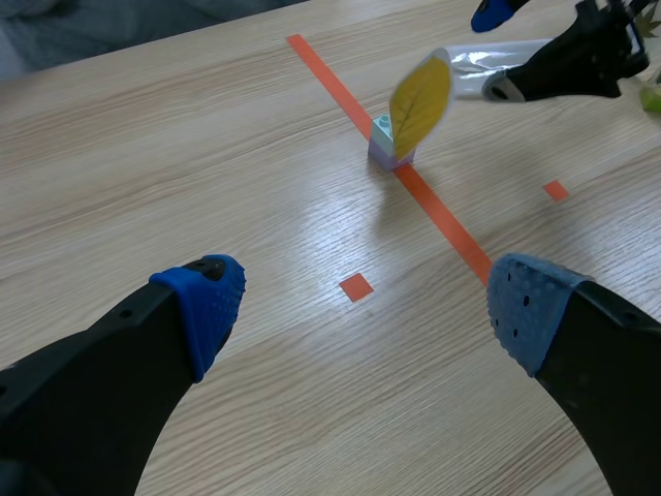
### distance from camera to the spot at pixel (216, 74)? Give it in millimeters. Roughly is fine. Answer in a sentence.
Seen from the camera, the spot at pixel (216, 74) lies at a depth of 436 millimetres.

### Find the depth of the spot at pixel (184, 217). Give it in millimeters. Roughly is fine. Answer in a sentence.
The spot at pixel (184, 217) has a depth from the camera of 344 millimetres.

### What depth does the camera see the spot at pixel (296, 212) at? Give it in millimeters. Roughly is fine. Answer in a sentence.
The spot at pixel (296, 212) appears at a camera distance of 350 millimetres.

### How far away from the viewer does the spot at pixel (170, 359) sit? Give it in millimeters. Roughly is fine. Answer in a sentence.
The spot at pixel (170, 359) sits 90 millimetres from the camera.

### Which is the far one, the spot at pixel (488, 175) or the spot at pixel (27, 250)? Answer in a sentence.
Between the spot at pixel (488, 175) and the spot at pixel (27, 250), the object deeper in the scene is the spot at pixel (488, 175).

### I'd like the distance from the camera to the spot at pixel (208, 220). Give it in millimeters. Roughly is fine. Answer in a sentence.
The estimated depth of the spot at pixel (208, 220) from the camera is 343 millimetres.

